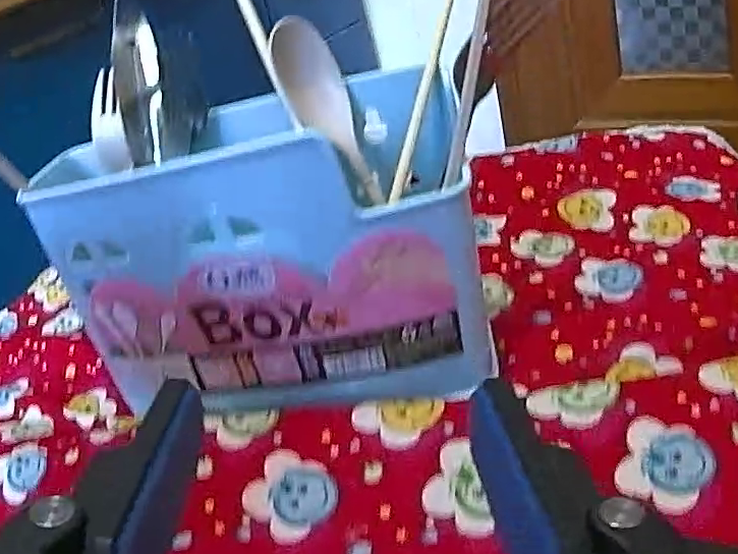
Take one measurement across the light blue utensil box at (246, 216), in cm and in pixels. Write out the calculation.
Physical size ≈ 14.3 cm
Opposite edges: (230, 105), (275, 407)
Apparent size = √((275 − 230)² + (407 − 105)²) = 305 px
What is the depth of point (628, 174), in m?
0.399
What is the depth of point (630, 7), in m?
1.173
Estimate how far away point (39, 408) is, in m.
0.347
